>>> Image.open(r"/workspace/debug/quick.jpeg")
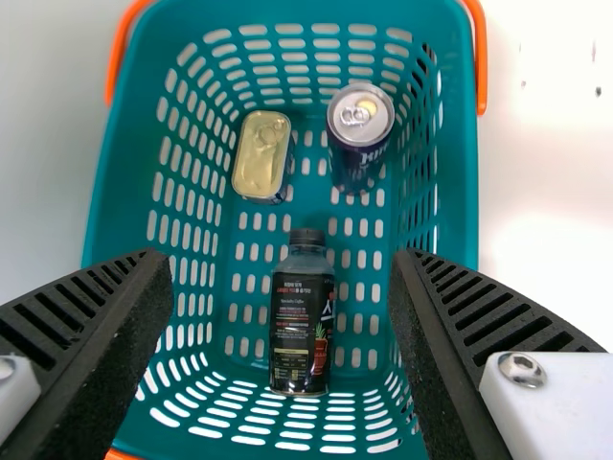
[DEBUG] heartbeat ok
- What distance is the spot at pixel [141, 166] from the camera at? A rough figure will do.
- 0.31 metres
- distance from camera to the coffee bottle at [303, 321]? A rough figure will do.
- 0.36 metres
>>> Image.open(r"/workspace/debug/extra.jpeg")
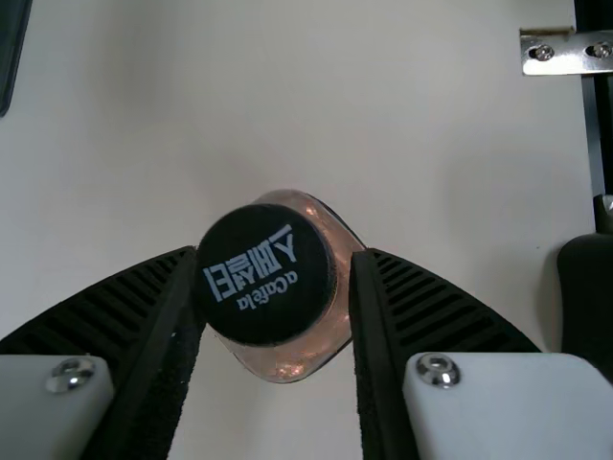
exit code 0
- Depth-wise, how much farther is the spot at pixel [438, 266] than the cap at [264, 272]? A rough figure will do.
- 0.15 metres
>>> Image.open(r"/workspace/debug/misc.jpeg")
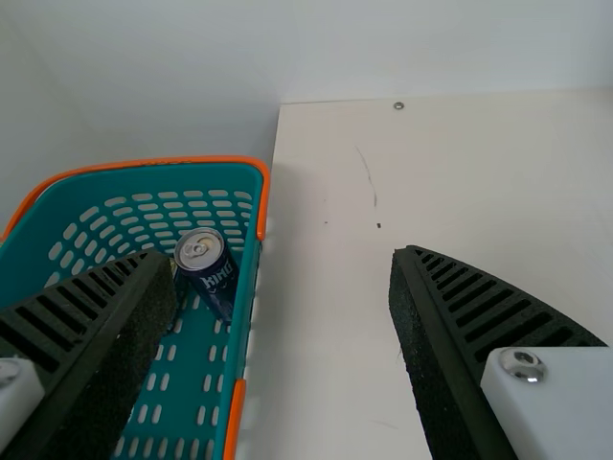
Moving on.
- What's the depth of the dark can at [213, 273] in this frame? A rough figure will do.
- 0.40 metres
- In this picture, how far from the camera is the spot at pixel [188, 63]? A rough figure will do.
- 0.51 metres
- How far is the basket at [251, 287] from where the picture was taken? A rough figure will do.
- 0.34 metres
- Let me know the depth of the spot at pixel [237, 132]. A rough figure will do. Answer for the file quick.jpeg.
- 0.47 metres
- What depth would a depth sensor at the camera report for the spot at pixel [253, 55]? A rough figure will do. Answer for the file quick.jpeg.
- 0.39 metres
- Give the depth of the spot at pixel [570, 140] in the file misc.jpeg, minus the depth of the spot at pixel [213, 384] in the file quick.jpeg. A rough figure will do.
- 0.08 metres
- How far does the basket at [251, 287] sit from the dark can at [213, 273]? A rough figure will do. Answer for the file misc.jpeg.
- 0.07 metres
